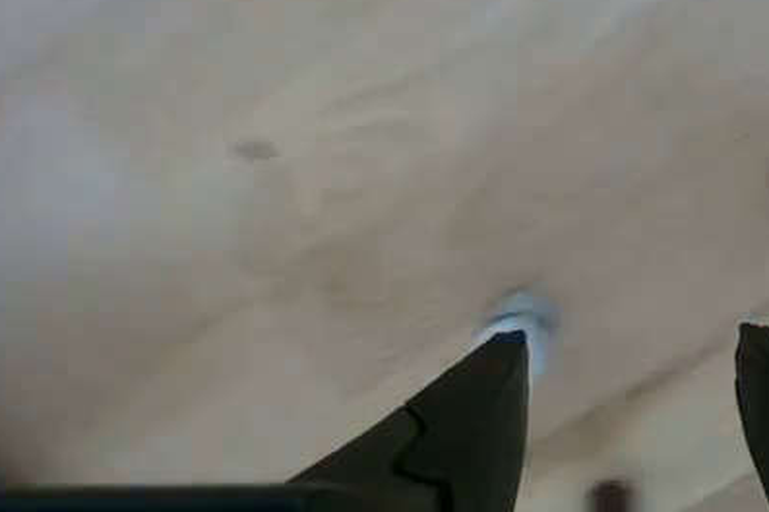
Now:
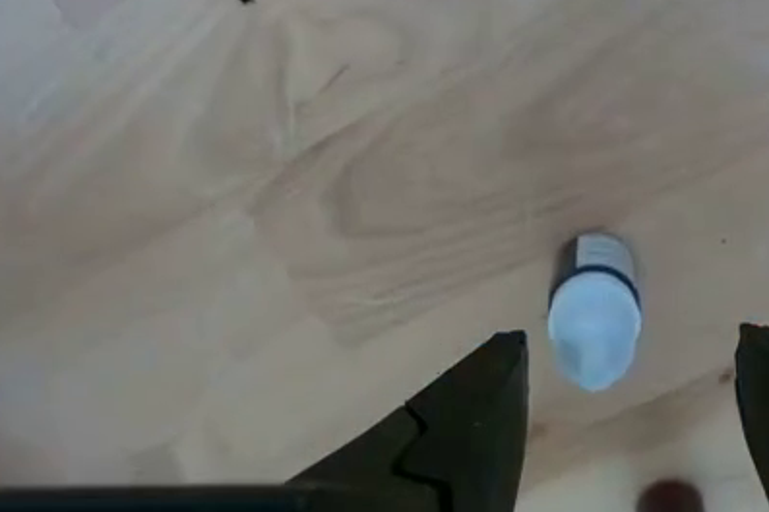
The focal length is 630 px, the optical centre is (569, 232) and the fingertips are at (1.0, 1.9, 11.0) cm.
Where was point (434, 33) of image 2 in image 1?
[392, 164]
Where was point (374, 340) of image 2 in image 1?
[369, 390]
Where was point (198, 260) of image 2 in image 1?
[237, 343]
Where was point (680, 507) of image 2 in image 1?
[622, 500]
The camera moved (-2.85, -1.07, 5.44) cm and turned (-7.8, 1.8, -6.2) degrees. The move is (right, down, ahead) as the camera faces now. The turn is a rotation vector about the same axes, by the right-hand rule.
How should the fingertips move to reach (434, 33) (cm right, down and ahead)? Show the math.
Same point in image 1: (392, 164)
Lens distortion: small
With the camera's turn undone = (392, 164) rotated by (7.8, -1.8, 6.2) degrees = (379, 54)
Shift in x = 379 - 434 = -55 px
Pixels from centre = 379 - 569 = -190 px
Depth = (focal length * move right - pixels from centre * move ahead) / shift = (630 * (-2.85) - (-190) * 5.44) / (-55) = (-1795.5 - (-1033.6)) / (-55) = -761.9 / (-55) = 13.9 cm
Right of the camera = (x - centre x) * depth / focal length = (434 - 569) * 13.9 / 630 = -3.0 cm
Down from the camera = (y - centre y) * depth / focal length = (33 - 232) * 13.9 / 630 = -4.4 cm
Offset = (right, down, depth) - fingertips = (-3.0, -4.4, 13.9) - (1.0, 1.9, 11.0) = (-4.0, -6.3, 2.9) cm
Would closing now pinch that exact spot? no
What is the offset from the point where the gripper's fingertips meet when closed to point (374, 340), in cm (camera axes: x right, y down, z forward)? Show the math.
Same point in image 1: (369, 390)
Lens distortion: small
With the camera's turn undone = (369, 390) rotated by (7.8, -1.8, 6.2) degrees = (340, 280)
Shift in y = 280 - 340 = -60 px
Pixels from centre = 280 - 232 = 48 px
Depth = (focal length * move down - pixels from centre * move ahead) / shift = (630 * (-1.07) - 48 * 5.44) / (-60) = (-674.1 - 261.12) / (-60) = -935.22 / (-60) = 15.6 cm
Right of the camera = (x - centre x) * depth / focal length = (374 - 569) * 15.6 / 630 = -4.8 cm
Down from the camera = (y - centre y) * depth / focal length = (340 - 232) * 15.6 / 630 = 2.7 cm
Offset = (right, down, depth) - fingertips = (-4.8, 2.7, 15.6) - (1.0, 1.9, 11.0) = (-5.8, 0.8, 4.6) cm
Would closing now pinch that exact spot? no
